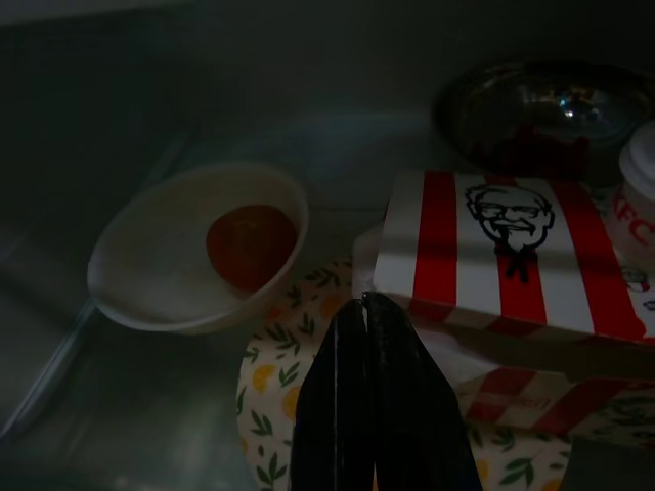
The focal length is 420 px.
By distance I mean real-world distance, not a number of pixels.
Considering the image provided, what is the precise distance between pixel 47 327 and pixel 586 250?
11.01 inches

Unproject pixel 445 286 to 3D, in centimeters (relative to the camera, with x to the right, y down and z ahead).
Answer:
(3.7, 1.4, 12.7)

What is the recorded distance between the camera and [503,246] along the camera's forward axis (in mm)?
139

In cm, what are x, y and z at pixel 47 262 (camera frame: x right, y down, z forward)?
(-16.8, 1.2, 24.6)

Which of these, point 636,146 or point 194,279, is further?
point 194,279

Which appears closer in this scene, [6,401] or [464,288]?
[464,288]

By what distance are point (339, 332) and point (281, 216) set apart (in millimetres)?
155

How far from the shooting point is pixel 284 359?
20.9 cm

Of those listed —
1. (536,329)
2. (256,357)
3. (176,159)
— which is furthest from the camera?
(176,159)

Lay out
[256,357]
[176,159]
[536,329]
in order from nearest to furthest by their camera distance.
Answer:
[536,329] → [256,357] → [176,159]

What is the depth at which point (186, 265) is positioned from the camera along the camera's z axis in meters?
0.254

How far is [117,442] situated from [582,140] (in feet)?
1.114

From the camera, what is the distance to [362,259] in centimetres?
15.0

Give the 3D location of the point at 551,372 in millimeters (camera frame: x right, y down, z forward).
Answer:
(69, 40, 123)

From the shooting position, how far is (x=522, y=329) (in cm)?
12.2

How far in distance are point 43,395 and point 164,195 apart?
0.446ft

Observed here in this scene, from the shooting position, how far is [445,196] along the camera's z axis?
16.1 centimetres

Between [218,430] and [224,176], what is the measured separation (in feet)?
0.522

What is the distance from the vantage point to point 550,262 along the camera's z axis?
134 mm

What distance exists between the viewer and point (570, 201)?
0.159 m

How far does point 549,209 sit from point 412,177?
0.054 meters

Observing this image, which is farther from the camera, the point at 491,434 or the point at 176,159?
the point at 176,159

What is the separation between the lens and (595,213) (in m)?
0.152
